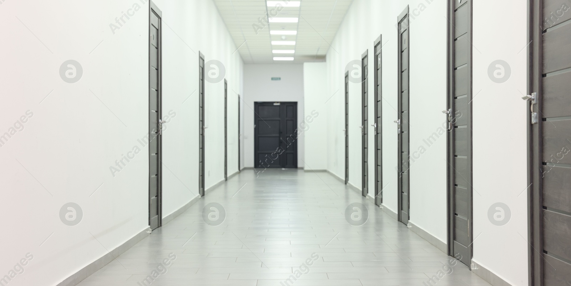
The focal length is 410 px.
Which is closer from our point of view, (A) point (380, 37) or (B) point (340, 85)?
(A) point (380, 37)

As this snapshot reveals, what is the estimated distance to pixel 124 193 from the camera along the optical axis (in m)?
3.74

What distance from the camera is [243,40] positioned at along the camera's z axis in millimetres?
11906

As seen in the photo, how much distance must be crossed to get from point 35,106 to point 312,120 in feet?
39.3

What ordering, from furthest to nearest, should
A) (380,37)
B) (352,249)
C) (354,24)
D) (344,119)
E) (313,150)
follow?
(313,150)
(344,119)
(354,24)
(380,37)
(352,249)

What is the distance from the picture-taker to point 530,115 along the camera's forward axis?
2.30 meters

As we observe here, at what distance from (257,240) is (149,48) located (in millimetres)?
2396

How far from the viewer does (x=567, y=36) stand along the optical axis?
6.62 feet

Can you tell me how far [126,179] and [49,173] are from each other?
129 centimetres

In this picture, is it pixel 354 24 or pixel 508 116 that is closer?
pixel 508 116

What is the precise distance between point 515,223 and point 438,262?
98 centimetres

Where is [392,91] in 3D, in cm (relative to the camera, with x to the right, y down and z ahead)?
(144, -69, 551)

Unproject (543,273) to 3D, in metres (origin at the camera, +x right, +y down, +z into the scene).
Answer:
(1.39, 0.71, 2.22)

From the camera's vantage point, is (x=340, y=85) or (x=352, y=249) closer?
(x=352, y=249)

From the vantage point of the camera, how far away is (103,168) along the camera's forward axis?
10.8 feet

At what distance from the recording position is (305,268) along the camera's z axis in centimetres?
315

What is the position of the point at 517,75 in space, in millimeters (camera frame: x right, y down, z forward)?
(1380, -400, 2447)

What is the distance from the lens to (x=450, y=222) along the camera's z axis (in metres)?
3.51

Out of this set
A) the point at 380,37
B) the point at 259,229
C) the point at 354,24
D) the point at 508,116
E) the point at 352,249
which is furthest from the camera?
the point at 354,24

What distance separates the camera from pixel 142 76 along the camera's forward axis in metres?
4.31

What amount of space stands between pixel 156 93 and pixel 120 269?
2337 mm

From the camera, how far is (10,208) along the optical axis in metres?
2.14

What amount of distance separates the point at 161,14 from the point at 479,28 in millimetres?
3674
